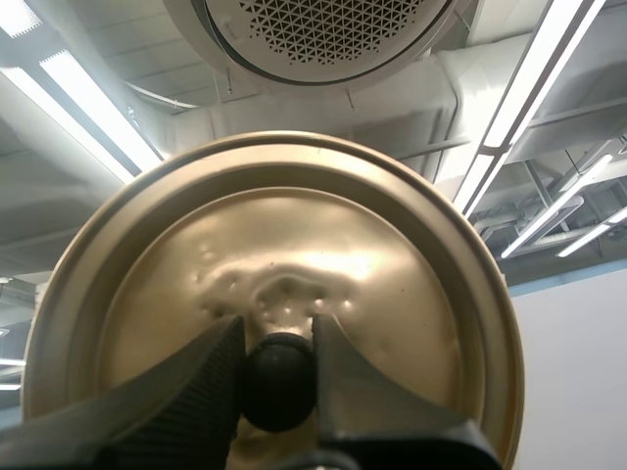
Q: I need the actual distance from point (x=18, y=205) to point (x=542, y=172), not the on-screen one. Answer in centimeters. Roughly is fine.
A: 437 cm.
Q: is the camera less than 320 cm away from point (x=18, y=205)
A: Yes.
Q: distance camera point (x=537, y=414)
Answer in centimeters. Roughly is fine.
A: 51 cm.
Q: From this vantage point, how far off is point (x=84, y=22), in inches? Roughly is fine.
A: 72 in.
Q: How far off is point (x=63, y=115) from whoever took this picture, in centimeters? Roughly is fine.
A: 142 cm.
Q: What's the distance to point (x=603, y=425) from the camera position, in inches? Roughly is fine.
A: 20 in.
